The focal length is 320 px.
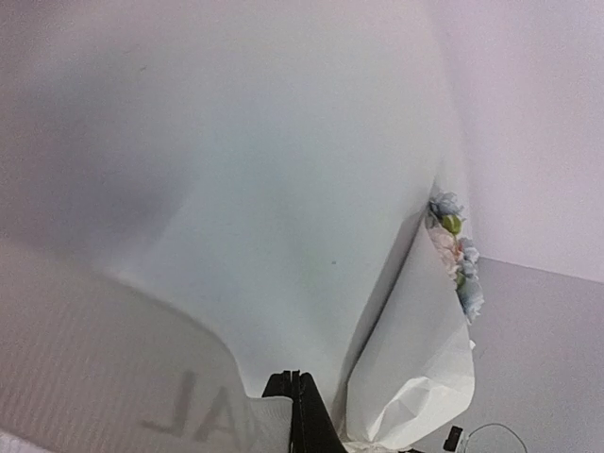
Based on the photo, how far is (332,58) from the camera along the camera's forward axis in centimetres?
21.9

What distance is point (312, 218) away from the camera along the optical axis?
229 millimetres

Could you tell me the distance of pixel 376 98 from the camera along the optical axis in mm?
274

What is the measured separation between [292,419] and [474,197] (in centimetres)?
80.2

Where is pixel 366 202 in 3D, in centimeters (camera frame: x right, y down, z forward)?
(6.6, -1.7, 28.6)

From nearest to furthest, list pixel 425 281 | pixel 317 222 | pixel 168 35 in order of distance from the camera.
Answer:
pixel 168 35, pixel 317 222, pixel 425 281

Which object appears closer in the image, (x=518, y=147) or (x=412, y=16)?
(x=412, y=16)

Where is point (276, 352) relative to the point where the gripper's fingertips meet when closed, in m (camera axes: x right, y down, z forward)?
(-0.013, 0.045, 0.130)

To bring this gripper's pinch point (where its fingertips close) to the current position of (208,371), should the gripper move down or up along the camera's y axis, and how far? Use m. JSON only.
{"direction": "down", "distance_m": 0.035}

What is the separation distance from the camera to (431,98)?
38.9 cm

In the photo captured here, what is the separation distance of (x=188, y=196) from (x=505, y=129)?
1.951ft

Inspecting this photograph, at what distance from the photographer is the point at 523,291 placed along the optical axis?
2.649 feet

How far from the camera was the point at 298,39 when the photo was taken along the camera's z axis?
19.0 cm

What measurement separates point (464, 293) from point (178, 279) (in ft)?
1.18

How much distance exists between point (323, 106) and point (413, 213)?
0.22 meters

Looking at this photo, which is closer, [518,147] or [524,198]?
[518,147]

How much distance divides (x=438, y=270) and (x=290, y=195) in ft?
0.67

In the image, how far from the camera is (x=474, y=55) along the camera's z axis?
41.6 cm

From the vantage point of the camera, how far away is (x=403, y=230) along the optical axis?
36.6cm

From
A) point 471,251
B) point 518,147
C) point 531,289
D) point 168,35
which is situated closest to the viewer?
point 168,35

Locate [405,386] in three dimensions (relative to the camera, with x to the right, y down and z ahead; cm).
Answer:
(10.8, 16.1, 27.1)

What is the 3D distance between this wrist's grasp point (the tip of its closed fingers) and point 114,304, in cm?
8.6

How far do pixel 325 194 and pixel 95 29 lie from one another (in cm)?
18.3

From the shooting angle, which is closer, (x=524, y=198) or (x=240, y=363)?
(x=240, y=363)

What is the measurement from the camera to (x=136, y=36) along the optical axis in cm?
11.5

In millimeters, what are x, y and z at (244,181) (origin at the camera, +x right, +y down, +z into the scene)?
(-28, -22, 178)

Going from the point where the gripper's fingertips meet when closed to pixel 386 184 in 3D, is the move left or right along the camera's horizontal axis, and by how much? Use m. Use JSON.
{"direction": "right", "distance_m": 0.092}
